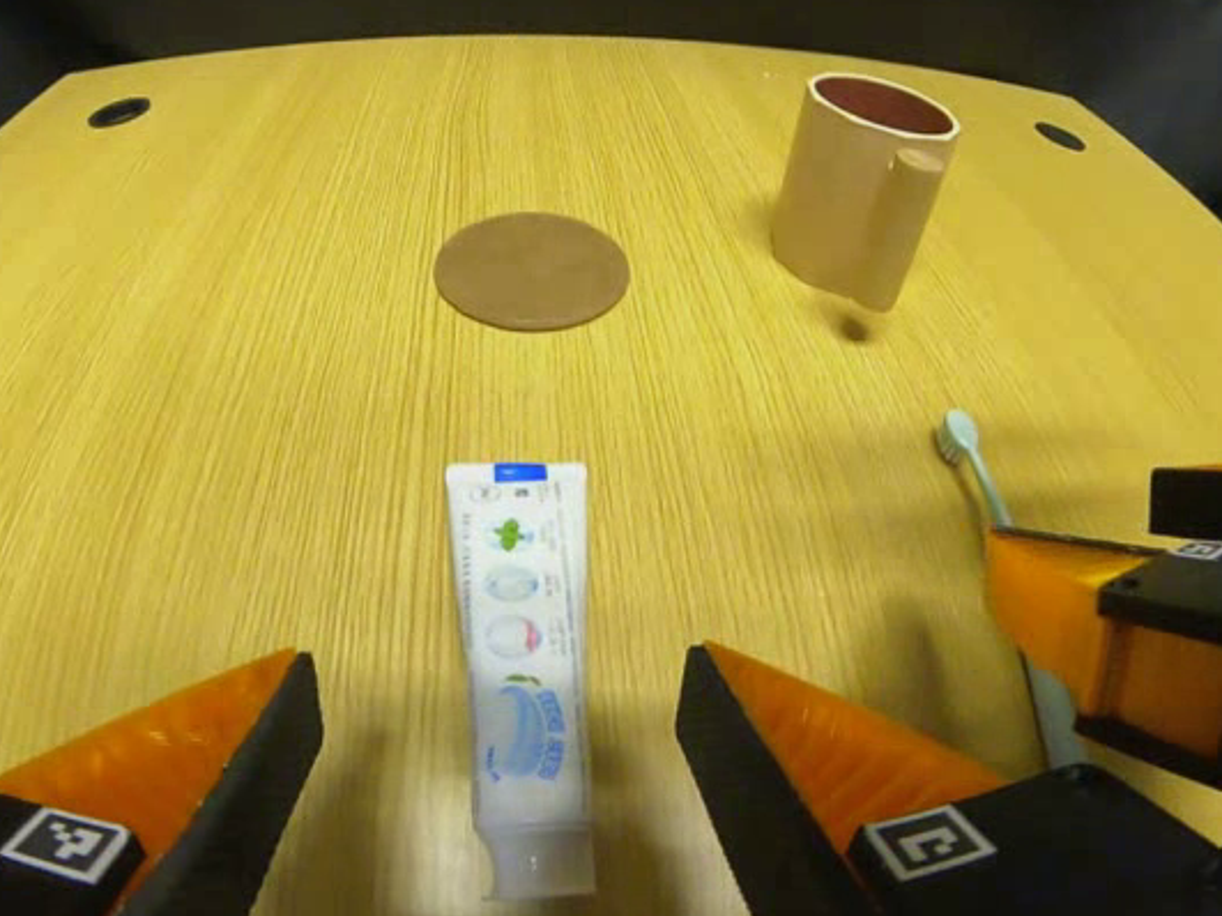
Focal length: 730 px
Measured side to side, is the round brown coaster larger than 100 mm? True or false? False.
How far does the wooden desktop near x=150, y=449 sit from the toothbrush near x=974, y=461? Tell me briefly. 297 mm
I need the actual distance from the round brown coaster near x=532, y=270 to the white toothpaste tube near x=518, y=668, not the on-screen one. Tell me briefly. Close to 192 mm.
